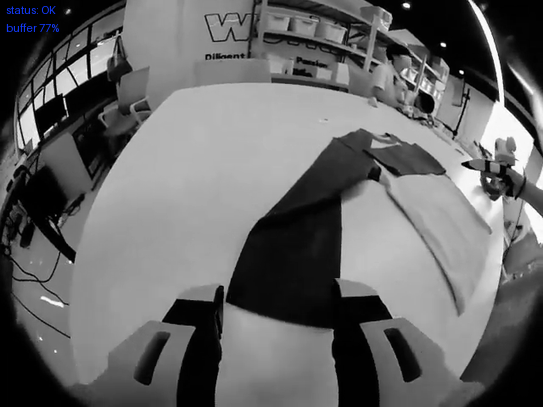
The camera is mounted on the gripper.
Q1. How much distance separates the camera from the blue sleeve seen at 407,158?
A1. Roughly 0.333 metres.

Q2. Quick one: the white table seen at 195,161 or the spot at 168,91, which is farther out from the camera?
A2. Looks like the spot at 168,91.

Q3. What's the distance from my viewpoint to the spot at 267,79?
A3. The depth is 0.876 metres.

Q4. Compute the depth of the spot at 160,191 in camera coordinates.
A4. Somewhere near 0.194 metres.

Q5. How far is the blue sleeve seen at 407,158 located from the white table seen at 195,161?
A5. Around 0.443 metres, point to point.

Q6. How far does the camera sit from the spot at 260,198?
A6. It's 0.201 metres away.

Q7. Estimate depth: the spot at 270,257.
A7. Estimated at 0.151 metres.

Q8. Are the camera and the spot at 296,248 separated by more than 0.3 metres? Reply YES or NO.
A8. NO

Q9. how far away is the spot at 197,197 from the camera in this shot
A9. It's roughly 0.194 metres from the lens.

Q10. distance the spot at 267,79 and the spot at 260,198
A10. Looks like 0.990 metres.

